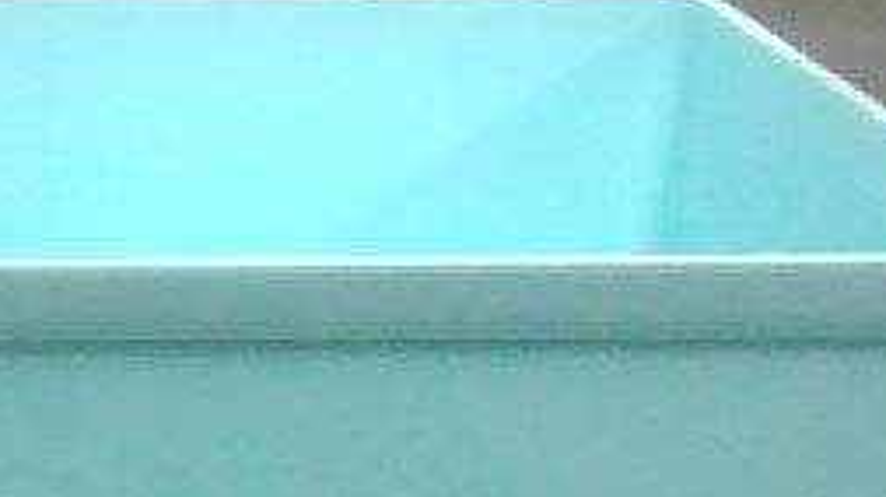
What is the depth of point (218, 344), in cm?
27.3
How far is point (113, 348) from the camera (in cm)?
27.3
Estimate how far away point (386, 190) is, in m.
0.497
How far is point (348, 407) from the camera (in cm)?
27.8
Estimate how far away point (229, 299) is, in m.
0.267
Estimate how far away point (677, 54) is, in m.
0.479
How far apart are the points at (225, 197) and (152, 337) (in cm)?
23.4
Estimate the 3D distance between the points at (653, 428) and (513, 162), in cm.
22.9
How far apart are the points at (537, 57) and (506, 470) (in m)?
0.235
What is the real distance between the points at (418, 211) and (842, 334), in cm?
23.8
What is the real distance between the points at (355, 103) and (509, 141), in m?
0.045
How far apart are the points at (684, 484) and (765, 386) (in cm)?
2.0
